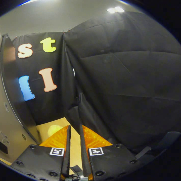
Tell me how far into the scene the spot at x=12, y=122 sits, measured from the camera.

188mm

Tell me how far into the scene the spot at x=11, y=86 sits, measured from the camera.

269mm

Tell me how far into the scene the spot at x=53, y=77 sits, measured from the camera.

866mm

